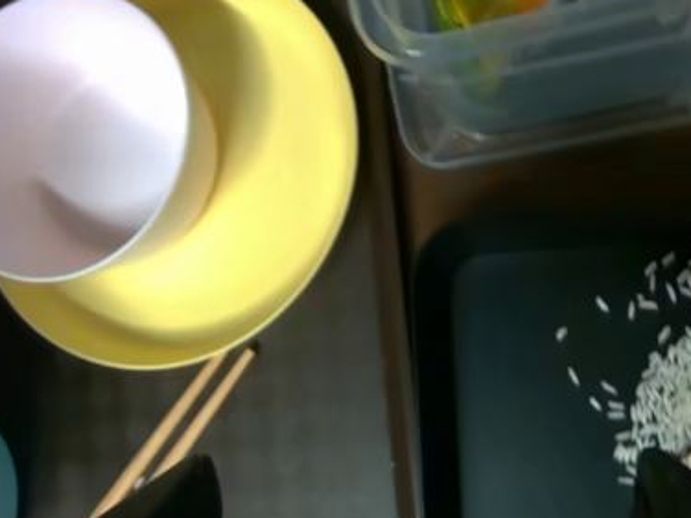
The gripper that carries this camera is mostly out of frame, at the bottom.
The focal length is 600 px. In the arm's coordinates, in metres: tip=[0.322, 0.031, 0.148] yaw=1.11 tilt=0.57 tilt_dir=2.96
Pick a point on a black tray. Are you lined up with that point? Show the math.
Black tray: at (527, 502)
Spot straight below the gripper: (479, 414)
Offset right in the image ≈ 0.020 m
Offset up in the image ≈ -0.035 m
Image right, in the arm's axes = (cos(yaw), sin(yaw)) = (cos(1.11), sin(1.11)) = (0.445, 0.896)
Image up, in the arm's axes = (-sin(yaw), cos(yaw)) = (-0.896, 0.445)
Move = offset right × image right + offset up × image up = 0.020 × (0.445, 0.896) + (-0.035) × (-0.896, 0.445) = (0.040, 0.002) m
Target = tip + move = (0.322, 0.031) + (0.040, 0.002) = (0.362, 0.033) m
Distance to move = √(0.040² + 0.002²) = 0.040 m
Lined up (within 0.02 m)? 0.040 ≥ 0.02, so no
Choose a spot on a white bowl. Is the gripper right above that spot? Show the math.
White bowl: at (70, 129)
Spot straight below the gripper: (479, 414)
Offset right in the image ≈ -0.192 m
Offset up in the image ≈ 0.128 m
Image right, in the arm's axes = (cos(yaw), sin(yaw)) = (cos(1.11), sin(1.11)) = (0.445, 0.896)
Image up, in the arm's axes = (-sin(yaw), cos(yaw)) = (-0.896, 0.445)
Move = offset right × image right + offset up × image up = -0.192 × (0.445, 0.896) + 0.128 × (-0.896, 0.445) = (-0.200, -0.115) m
Target = tip + move = (0.322, 0.031) + (-0.200, -0.115) = (0.122, -0.084) m
Distance to move = √((-0.200)² + (-0.115)²) = 0.231 m
Lined up (within 0.02 m)? 0.231 ≥ 0.02, so no
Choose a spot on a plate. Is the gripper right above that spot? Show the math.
Plate: at (159, 312)
Spot straight below the gripper: (479, 414)
Offset right in the image ≈ -0.145 m
Offset up in the image ≈ 0.042 m
Image right, in the arm's axes = (cos(yaw), sin(yaw)) = (cos(1.11), sin(1.11)) = (0.445, 0.896)
Image up, in the arm's axes = (-sin(yaw), cos(yaw)) = (-0.896, 0.445)
Move = offset right × image right + offset up × image up = -0.145 × (0.445, 0.896) + 0.042 × (-0.896, 0.445) = (-0.102, -0.111) m
Target = tip + move = (0.322, 0.031) + (-0.102, -0.111) = (0.220, -0.080) m
Distance to move = √((-0.102)² + (-0.111)²) = 0.151 m
Lined up (within 0.02 m)? 0.151 ≥ 0.02, so no
